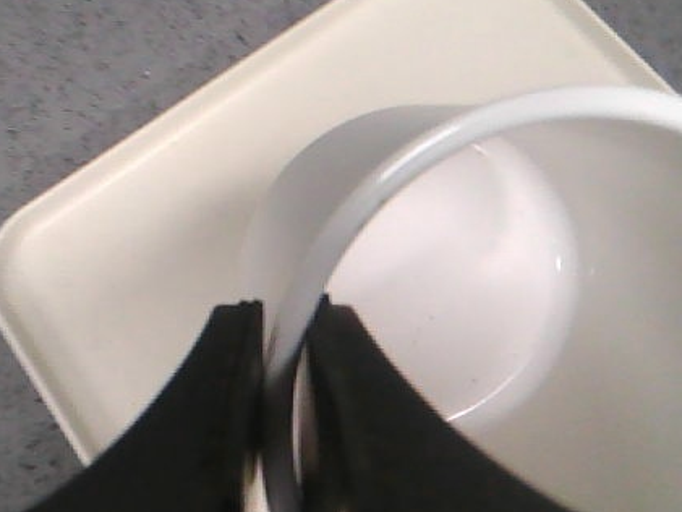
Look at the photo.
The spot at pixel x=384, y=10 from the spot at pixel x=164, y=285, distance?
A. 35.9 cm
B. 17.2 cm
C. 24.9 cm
B
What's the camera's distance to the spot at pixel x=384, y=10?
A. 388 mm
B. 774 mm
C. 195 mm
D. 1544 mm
A
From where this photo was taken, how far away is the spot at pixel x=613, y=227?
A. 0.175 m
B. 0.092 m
A
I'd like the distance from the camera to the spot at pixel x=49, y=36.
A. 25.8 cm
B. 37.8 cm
B
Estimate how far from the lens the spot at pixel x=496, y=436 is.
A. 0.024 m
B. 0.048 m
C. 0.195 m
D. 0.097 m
C
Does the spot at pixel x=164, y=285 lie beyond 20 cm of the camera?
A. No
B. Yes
B
